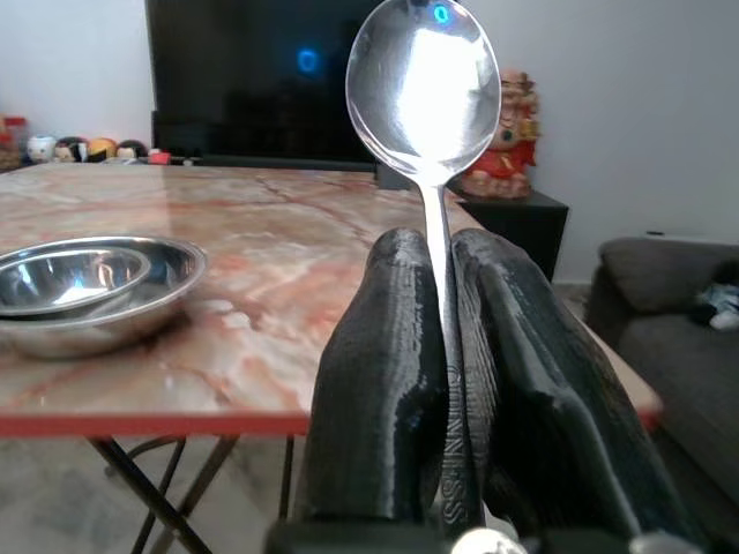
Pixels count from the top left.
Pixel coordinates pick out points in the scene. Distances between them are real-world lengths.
The point at (270, 319) and the point at (9, 349) are 0.18 meters apart.
The distance from the camera to the point at (9, 349) exceeds that to the point at (487, 277) by 0.25 meters.
Between the point at (249, 307) and the point at (62, 373), the one that lies farther from the camera is the point at (249, 307).
The depth at the point at (39, 413) is 0.27 meters.
The straight-line distance between the point at (487, 277) and the point at (249, 307) is 0.36 meters.
